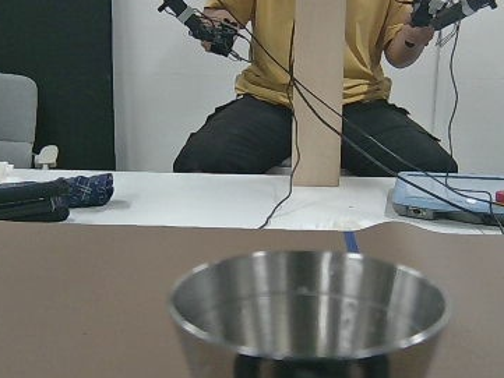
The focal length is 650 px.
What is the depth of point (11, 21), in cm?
233.2
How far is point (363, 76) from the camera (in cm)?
165.4
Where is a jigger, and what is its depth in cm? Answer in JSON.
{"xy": [309, 345], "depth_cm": 12.3}
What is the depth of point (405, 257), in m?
0.594
